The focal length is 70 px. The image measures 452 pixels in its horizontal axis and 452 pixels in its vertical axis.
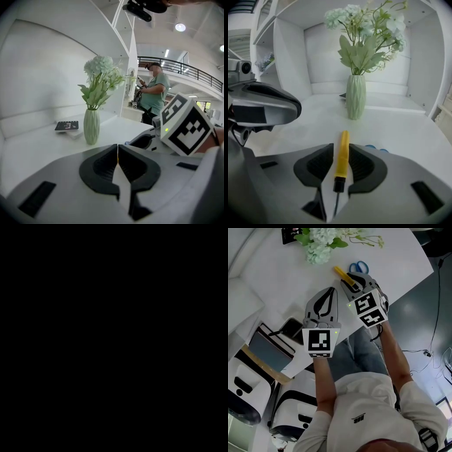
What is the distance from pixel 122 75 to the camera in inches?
7.63

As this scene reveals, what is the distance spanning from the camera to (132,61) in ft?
4.341

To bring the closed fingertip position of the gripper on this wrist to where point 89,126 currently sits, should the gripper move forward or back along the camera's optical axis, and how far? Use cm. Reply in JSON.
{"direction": "forward", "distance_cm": 8.9}

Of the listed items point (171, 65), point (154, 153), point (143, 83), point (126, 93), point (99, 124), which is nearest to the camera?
point (154, 153)

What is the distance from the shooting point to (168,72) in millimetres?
2751

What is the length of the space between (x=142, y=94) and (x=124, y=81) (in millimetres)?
1003

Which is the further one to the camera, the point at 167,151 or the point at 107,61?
the point at 107,61

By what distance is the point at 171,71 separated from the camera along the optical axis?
9.258 ft

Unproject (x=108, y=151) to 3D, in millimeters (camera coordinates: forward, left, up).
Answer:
(78, 5, -52)

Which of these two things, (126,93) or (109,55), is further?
(126,93)

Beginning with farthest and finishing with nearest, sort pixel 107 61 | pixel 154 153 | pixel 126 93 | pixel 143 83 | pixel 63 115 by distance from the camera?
pixel 126 93
pixel 143 83
pixel 63 115
pixel 107 61
pixel 154 153

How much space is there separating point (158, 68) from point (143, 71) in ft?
10.852

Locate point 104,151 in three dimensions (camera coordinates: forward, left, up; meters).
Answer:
(0.080, 0.010, -0.052)

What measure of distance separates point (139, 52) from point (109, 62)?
5.533 m

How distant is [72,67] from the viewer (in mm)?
338

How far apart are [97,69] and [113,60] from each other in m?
0.526

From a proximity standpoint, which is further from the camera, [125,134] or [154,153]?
[125,134]

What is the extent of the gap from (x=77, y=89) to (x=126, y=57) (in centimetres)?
46.0

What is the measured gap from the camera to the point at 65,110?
364 mm

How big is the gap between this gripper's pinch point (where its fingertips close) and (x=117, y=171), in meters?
0.111

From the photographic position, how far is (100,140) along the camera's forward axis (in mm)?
256

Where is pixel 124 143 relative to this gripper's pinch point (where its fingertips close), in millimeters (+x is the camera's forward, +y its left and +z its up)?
(145, -33, -76)

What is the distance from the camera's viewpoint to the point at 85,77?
1.490 feet

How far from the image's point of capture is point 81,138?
0.250 meters

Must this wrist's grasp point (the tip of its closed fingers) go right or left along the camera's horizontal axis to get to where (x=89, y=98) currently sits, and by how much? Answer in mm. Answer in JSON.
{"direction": "left", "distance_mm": 76}

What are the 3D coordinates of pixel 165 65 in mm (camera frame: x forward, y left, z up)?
(2886, -3312, 2942)

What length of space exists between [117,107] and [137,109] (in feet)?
1.973
